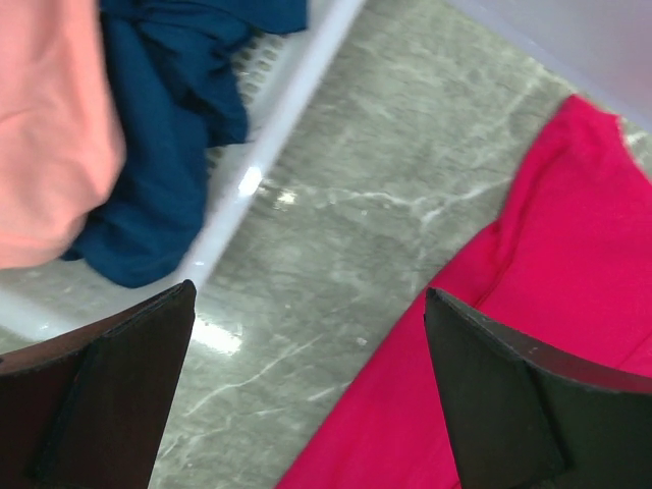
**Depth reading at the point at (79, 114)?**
218 millimeters

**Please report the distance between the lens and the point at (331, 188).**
322 millimeters

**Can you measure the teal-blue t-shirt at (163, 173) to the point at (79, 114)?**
54 millimeters

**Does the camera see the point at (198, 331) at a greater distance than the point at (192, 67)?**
yes

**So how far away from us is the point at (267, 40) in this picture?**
303 millimeters

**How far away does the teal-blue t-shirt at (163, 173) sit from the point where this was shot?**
250 millimeters

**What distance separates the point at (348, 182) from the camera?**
323 millimeters

